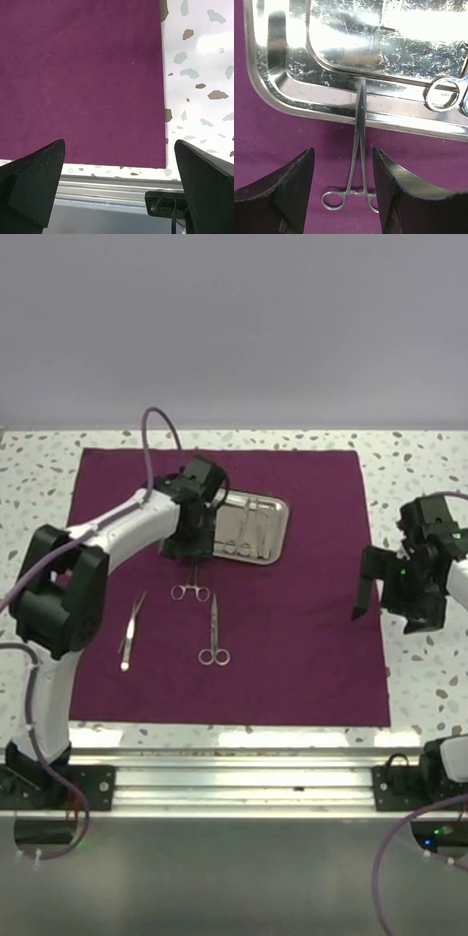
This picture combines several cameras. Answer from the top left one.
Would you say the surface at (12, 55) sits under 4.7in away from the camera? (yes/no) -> no
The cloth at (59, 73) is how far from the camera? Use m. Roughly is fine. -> 0.24m
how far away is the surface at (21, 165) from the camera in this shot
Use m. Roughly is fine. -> 0.09m
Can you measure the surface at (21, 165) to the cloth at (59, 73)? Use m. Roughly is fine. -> 0.17m
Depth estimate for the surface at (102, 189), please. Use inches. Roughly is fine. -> 14in
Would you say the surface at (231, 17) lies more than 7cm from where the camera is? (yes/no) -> yes
